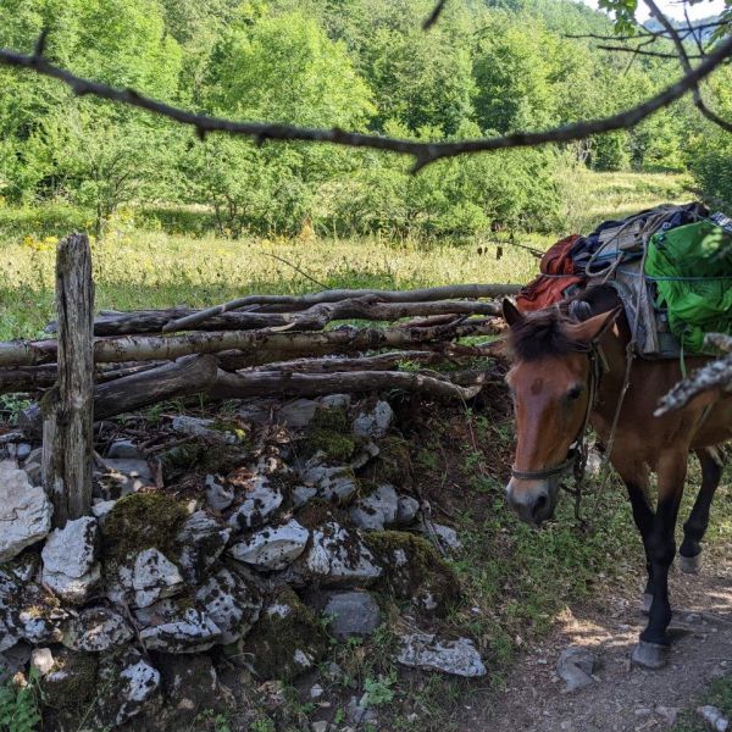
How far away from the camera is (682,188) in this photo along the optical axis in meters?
1.89

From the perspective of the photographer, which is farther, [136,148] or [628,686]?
[136,148]

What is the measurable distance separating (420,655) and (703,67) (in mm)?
3429

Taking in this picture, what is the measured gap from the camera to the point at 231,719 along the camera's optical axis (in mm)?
3441

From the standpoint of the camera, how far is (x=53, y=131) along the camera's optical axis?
1950 cm

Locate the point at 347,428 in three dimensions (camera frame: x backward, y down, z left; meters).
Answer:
(-4.83, 0.43, 0.13)

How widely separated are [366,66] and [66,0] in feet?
101

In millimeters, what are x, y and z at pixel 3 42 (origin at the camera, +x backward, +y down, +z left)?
(-21609, -9966, 11168)

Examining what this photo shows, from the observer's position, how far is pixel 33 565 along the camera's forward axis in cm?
346

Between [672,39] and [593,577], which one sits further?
[593,577]

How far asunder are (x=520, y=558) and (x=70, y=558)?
280 centimetres

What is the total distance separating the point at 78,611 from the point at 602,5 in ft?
13.4

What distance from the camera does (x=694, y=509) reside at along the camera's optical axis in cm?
479

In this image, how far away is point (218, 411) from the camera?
4.77 metres

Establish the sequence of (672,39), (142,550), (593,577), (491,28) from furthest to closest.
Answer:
(491,28) > (593,577) > (142,550) > (672,39)

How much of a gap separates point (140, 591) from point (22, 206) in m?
21.0

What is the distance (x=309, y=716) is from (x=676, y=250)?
3018 mm

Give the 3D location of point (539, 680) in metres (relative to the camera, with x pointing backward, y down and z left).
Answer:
(-3.89, 1.74, -0.96)

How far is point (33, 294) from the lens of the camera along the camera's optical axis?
314 inches

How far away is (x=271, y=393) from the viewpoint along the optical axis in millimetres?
4680

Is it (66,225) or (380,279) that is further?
(66,225)

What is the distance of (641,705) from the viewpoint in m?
3.63

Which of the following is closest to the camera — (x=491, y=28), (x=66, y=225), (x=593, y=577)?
(x=593, y=577)
